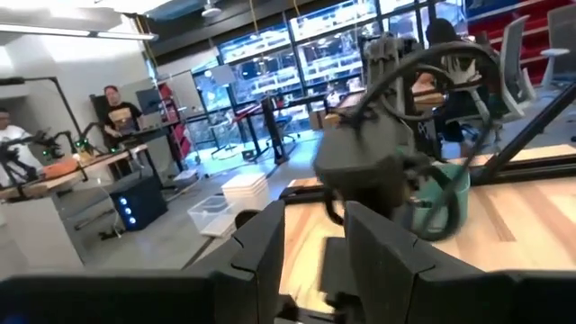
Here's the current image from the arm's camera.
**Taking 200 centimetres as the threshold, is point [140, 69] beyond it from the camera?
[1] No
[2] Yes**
[2]

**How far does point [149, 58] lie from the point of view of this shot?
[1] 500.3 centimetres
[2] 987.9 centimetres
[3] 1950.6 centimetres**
[1]

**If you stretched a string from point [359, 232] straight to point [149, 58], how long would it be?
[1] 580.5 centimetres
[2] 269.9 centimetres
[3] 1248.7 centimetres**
[1]

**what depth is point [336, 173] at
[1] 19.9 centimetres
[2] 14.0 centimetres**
[1]

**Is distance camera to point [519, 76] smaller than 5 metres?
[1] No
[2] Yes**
[2]

